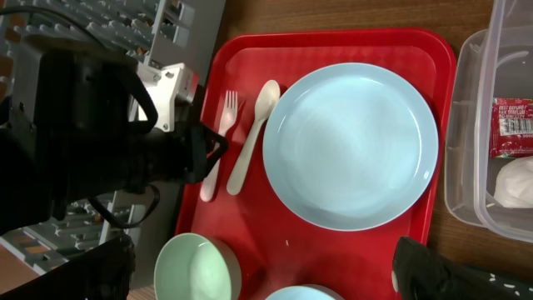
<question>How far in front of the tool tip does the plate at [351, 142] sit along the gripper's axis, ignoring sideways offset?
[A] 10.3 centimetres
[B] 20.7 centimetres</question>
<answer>B</answer>
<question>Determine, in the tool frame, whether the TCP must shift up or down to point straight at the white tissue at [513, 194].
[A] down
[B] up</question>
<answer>A</answer>
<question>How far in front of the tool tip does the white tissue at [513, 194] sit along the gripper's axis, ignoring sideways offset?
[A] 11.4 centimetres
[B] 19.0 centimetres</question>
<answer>A</answer>
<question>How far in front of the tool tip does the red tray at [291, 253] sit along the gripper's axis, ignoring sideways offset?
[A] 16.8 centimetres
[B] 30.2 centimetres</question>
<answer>A</answer>
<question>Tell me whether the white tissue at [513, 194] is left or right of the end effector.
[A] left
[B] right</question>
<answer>B</answer>
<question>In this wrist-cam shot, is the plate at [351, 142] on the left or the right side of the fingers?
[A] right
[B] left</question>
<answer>A</answer>
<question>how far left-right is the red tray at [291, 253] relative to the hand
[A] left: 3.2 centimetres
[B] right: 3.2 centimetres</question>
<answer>B</answer>
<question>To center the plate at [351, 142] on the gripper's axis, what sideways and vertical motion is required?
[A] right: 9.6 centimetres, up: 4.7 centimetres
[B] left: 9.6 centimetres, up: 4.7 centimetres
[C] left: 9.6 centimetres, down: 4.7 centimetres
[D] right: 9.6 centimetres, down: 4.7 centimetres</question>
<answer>D</answer>
